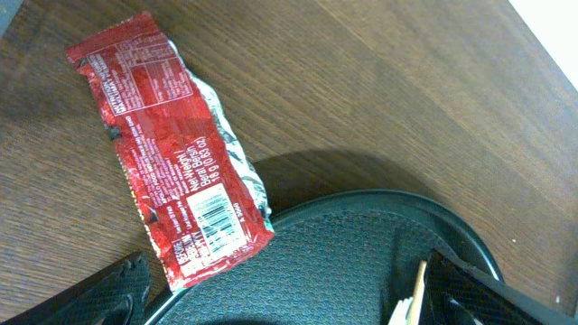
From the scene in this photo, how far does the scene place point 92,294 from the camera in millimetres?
68

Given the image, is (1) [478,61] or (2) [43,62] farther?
(1) [478,61]

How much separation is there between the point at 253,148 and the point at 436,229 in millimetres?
166

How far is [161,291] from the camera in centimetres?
14.6

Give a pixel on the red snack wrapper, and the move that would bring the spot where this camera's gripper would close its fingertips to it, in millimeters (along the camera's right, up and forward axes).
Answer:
(167, 195), offset (-54, 19, 36)

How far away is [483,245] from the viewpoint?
24.6 cm

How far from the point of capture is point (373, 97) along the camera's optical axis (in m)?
0.222

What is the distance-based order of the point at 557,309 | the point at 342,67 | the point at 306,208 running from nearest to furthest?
1. the point at 306,208
2. the point at 342,67
3. the point at 557,309

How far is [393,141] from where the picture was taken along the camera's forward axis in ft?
0.760

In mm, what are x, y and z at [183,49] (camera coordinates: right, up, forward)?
(-59, 63, 162)

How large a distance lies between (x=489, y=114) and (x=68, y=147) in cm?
34.1

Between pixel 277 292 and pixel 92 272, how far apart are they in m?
0.101

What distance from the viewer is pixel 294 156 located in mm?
193

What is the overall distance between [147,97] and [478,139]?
0.942ft

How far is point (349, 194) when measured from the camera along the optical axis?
0.191 m

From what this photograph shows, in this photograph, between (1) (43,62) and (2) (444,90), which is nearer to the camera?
(1) (43,62)

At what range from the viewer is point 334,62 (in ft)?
0.678

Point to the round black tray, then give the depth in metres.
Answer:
(362, 244), 0.211 metres

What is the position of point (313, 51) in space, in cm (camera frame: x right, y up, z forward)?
(1.6, 7.6, 19.9)
